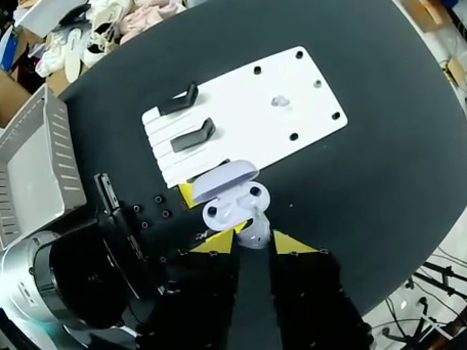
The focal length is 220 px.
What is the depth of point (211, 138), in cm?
31.4
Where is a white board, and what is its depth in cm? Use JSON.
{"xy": [250, 113], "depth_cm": 32.2}
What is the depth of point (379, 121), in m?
0.342
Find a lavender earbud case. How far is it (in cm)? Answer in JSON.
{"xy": [231, 192], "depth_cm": 14.8}
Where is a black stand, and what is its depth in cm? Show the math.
Position in the image: (196, 136)
Endpoints: (173, 149), (214, 125)
Span in the image = sqrt((214 - 173)^2 + (149 - 125)^2) = 48 px
Physical span ≈ 6.6 cm
Depth = focal length * physical span / span in the image = 220 * 6.6 / 48 = 30.2 cm
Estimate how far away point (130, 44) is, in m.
0.340
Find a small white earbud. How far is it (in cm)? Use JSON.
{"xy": [252, 232], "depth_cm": 11.5}
